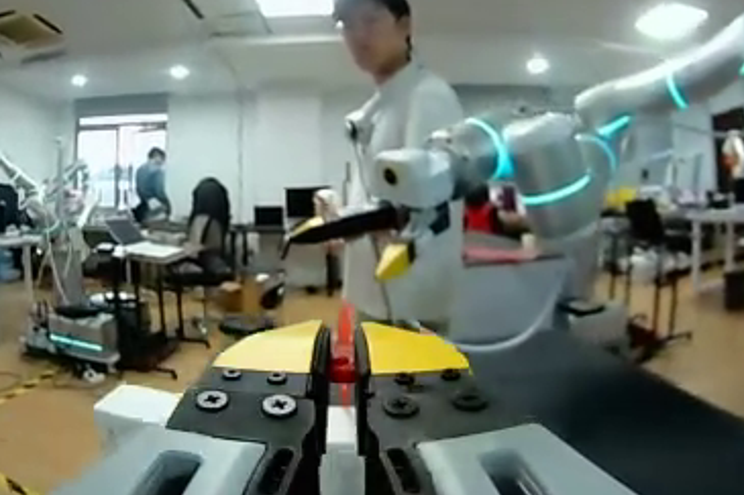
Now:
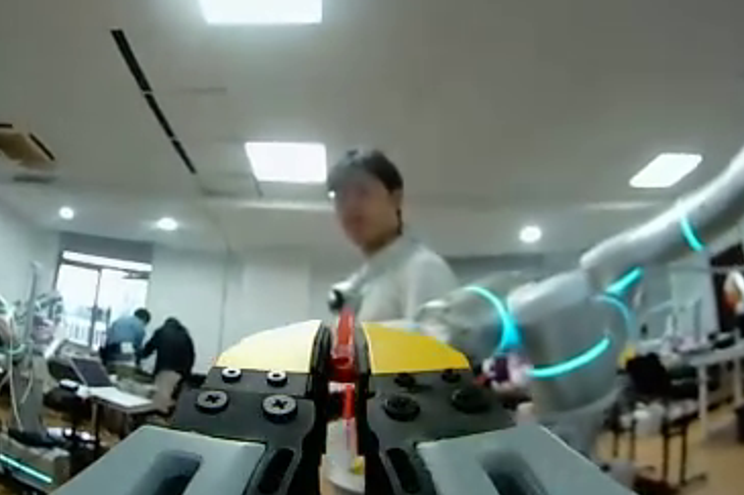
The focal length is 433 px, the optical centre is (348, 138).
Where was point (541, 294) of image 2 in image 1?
[533, 128]
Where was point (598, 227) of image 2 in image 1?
[601, 65]
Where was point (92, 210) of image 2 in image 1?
[104, 74]
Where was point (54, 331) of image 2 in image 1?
[83, 199]
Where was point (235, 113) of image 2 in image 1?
out of view
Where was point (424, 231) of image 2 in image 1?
[432, 57]
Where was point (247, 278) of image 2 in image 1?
[261, 112]
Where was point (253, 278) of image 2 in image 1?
[267, 112]
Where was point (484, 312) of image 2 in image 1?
[481, 143]
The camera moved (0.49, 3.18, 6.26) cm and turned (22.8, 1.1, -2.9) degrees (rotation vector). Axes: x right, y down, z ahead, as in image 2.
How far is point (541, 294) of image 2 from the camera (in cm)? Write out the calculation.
In image 1: (533, 128)
Lens distortion: too large to triangulate
Estimated depth ≈ 44.2 cm
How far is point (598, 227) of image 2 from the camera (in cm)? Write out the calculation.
In image 1: (601, 65)
Lens distortion: too large to triangulate
Estimated depth ≈ 451.5 cm
